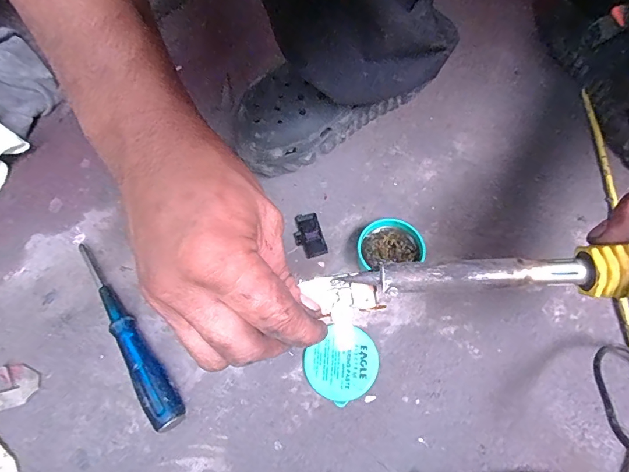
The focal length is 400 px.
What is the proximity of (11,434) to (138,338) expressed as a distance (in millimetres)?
128

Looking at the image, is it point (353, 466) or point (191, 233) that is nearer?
point (191, 233)

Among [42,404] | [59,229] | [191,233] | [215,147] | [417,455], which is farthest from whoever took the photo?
[59,229]

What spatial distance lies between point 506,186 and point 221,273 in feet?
1.180

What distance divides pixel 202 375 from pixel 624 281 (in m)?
0.314

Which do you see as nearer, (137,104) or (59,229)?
(137,104)

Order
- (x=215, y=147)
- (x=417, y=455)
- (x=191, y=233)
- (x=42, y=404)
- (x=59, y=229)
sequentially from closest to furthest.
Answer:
1. (x=191, y=233)
2. (x=215, y=147)
3. (x=417, y=455)
4. (x=42, y=404)
5. (x=59, y=229)

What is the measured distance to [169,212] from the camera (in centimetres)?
17.9

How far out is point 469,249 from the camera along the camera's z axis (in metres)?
0.390

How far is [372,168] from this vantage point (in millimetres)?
440

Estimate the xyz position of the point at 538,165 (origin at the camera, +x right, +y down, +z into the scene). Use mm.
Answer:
(244, -77, 433)

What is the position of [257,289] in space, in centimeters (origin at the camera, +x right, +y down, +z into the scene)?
(-2.5, 2.3, 17.8)

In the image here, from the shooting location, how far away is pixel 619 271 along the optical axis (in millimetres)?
199

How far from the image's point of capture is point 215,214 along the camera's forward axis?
174 millimetres

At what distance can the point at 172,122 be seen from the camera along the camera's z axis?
0.192 meters

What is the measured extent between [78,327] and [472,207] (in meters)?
0.399

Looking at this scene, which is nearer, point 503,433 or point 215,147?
point 215,147

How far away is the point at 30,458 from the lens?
0.338m

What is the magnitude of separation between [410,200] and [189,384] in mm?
275

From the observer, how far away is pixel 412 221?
16.09 inches

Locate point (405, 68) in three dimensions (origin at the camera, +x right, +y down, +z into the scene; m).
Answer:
(0.091, -0.167, 0.398)

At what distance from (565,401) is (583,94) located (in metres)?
0.344

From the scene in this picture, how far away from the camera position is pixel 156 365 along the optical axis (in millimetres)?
345
